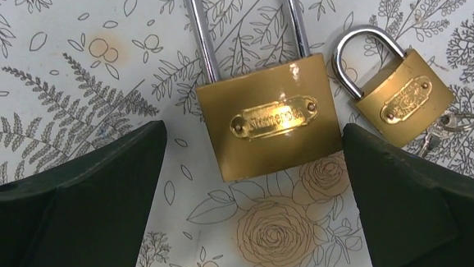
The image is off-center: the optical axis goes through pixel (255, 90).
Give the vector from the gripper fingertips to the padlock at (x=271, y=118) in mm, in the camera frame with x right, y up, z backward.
(8, 6, 12)

